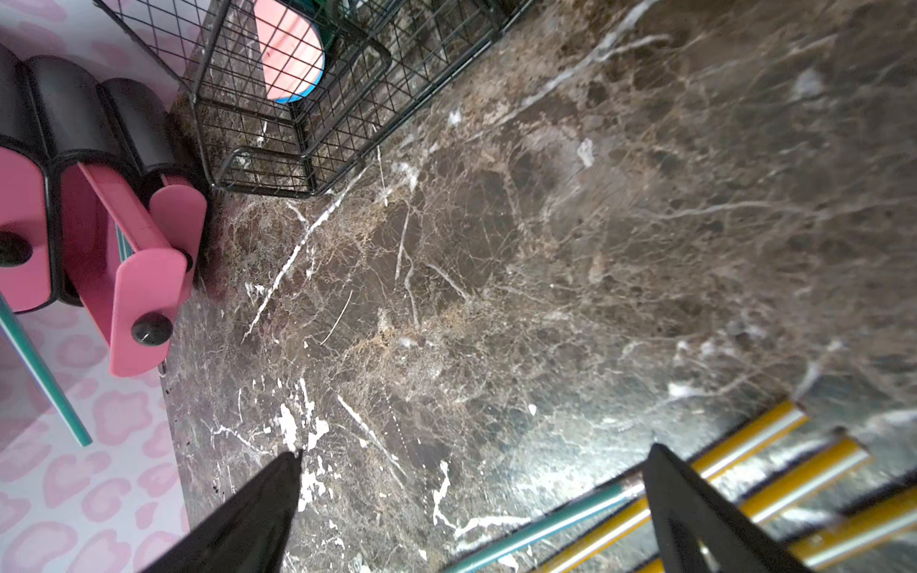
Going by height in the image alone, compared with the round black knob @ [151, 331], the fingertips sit lower.
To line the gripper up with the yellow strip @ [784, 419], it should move 10.8 centimetres to the right and 0.1 centimetres up.
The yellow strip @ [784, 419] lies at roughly 11.0 centimetres from the camera.
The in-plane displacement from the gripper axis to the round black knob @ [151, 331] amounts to 30.5 centimetres to the left and 9.0 centimetres down.
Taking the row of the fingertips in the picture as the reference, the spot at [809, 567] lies below it.
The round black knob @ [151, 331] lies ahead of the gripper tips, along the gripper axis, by 20.1 centimetres.
